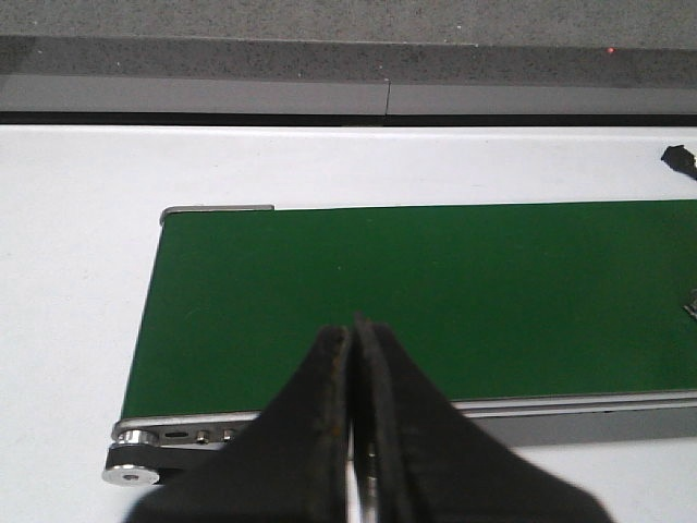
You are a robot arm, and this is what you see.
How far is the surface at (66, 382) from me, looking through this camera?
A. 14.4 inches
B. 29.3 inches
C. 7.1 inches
A. 14.4 inches
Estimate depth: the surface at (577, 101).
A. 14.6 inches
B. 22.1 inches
B. 22.1 inches
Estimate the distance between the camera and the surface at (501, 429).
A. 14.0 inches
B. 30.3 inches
A. 14.0 inches
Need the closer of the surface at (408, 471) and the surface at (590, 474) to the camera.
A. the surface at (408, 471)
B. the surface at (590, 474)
A. the surface at (408, 471)
